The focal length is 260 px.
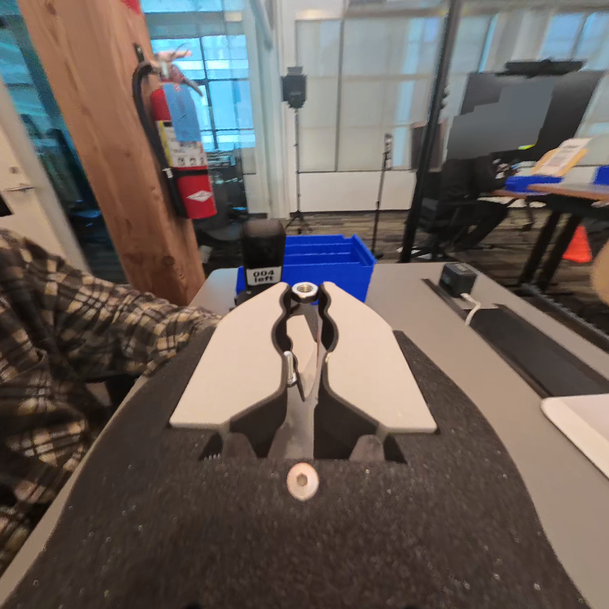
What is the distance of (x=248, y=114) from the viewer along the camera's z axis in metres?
4.116

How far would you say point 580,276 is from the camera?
2.420 metres

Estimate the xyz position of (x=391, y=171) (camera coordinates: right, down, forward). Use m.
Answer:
(1.634, -2.488, 4.778)

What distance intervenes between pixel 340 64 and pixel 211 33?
193.5 cm

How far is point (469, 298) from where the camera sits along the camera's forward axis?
0.561 metres

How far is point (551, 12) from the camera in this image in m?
3.538

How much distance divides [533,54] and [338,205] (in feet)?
11.290

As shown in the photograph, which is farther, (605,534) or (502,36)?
(502,36)

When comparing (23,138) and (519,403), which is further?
(23,138)

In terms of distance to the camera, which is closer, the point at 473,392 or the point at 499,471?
the point at 499,471

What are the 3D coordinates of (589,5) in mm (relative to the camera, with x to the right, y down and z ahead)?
(4143, -4351, 3718)

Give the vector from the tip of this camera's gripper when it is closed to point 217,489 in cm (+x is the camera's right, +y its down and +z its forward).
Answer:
(-1.6, 4.4, -9.6)

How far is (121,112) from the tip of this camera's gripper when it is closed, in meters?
0.750

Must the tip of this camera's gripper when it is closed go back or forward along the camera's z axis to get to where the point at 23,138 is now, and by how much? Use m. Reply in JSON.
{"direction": "forward", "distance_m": 1.448}

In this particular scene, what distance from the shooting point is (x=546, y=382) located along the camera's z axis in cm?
37.3

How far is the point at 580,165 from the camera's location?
4.713 metres

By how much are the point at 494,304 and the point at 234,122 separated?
4.908 m

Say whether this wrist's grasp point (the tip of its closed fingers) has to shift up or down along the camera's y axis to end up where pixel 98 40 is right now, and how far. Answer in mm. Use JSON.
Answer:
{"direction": "up", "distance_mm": 537}

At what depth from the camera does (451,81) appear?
4159mm

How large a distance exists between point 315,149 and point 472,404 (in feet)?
17.369

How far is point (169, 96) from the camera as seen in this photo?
1.992 feet

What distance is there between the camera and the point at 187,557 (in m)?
0.040

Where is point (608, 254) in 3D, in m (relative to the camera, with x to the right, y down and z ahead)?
(0.343, -0.056, 0.288)

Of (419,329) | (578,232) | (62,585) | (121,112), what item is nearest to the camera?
(62,585)

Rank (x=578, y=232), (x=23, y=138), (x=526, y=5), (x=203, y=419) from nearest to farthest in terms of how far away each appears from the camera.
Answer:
(x=203, y=419), (x=23, y=138), (x=578, y=232), (x=526, y=5)

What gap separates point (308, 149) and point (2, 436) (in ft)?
17.030

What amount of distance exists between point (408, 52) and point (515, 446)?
5.702 meters
